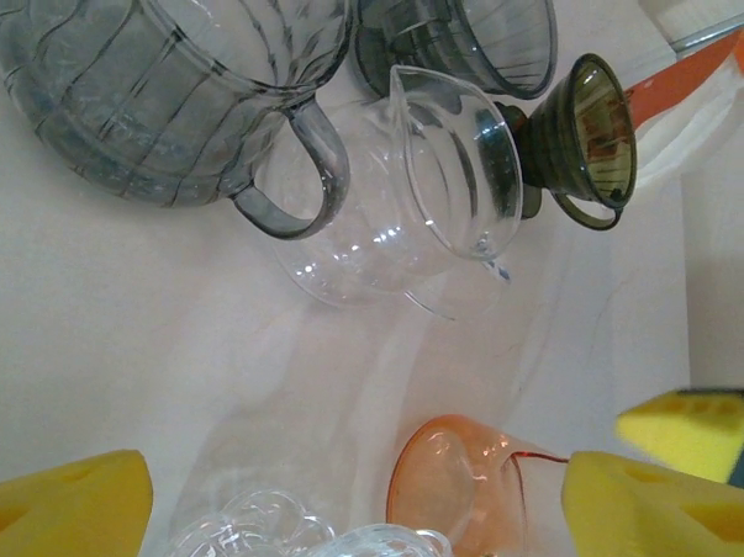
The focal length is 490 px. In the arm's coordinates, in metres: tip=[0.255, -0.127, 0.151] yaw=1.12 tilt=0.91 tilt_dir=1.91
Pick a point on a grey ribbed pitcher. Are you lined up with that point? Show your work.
Grey ribbed pitcher: at (161, 97)
Where the gripper would land if it went straight down: (130, 419)
Gap right in the image ≈ -0.019 m, after correcting for the viewing angle (in raw pixels, the point is right of the landing spot)
Gap up in the image ≈ 0.101 m
Image right, in the arm's axes = (cos(yaw), sin(yaw)) = (cos(1.12), sin(1.12)) = (0.436, 0.900)
Image up, in the arm's axes = (-sin(yaw), cos(yaw)) = (-0.900, 0.436)
Move = gap right × image right + gap up × image up = -0.019 × (0.436, 0.900) + 0.101 × (-0.900, 0.436) = (-0.099, 0.027) m
Goal = tip + move = (0.255, -0.127) + (-0.099, 0.027) = (0.156, -0.100) m
Length of the move = √((-0.099)² + 0.027²) = 0.103 m
Lined up (within 0.02 m)? 0.103 ≥ 0.02, so no
